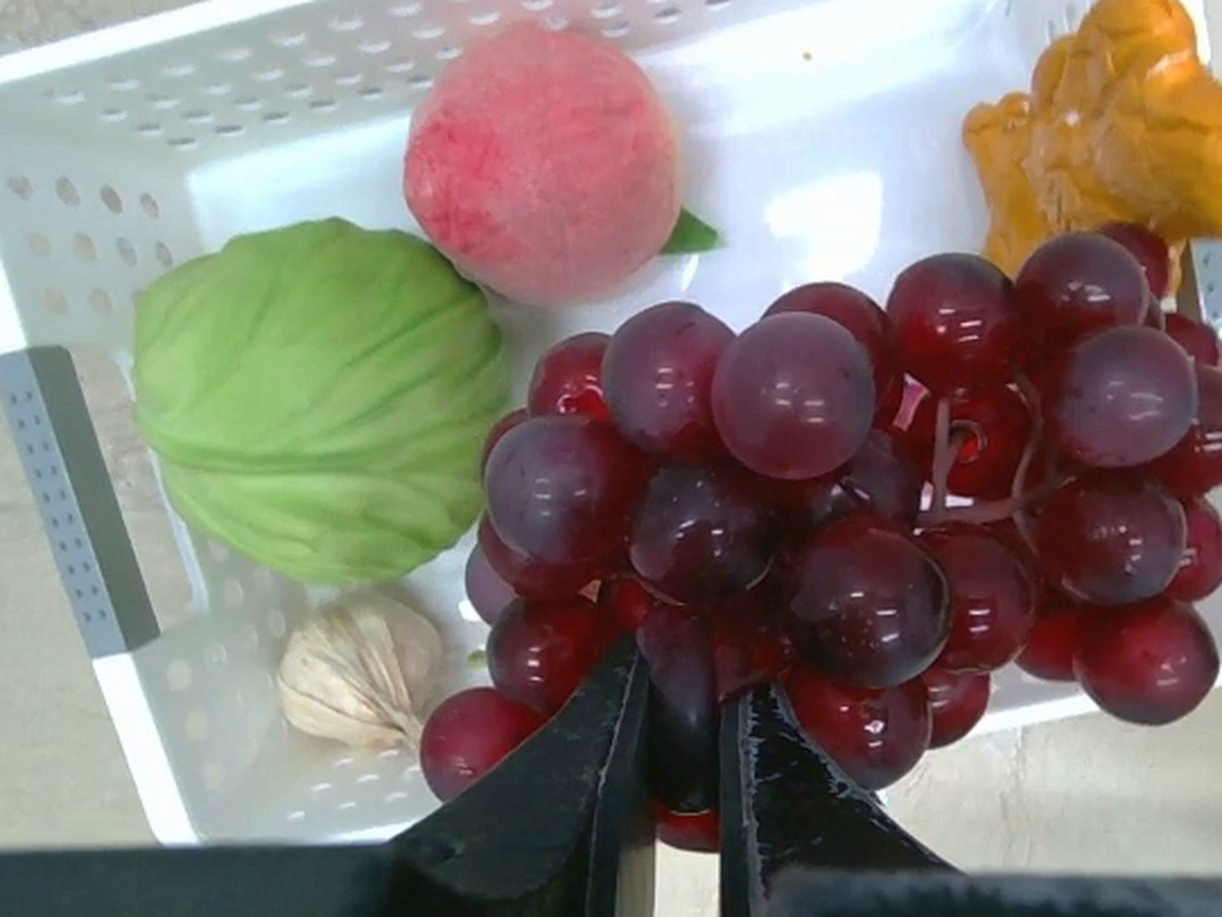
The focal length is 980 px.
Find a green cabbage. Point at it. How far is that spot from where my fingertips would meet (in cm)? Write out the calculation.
Where the fingertips would meet: pixel (698, 656), depth ≈ 14.8 cm
Green cabbage: pixel (317, 337), depth ≈ 23.4 cm
Forward = object depth − fingertip depth = 23.4 − 14.8 = 8.6 cm
Right of the fingertips ≈ -9.6 cm
Down from the fingertips ≈ -6.2 cm
Straight-line distance = √(forward² + right² + down²) = √(8.6² + (-9.6)² + (-6.2)²) = 14.3 cm
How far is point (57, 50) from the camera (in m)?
0.226
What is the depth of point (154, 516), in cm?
26.5
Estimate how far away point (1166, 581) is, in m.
0.137
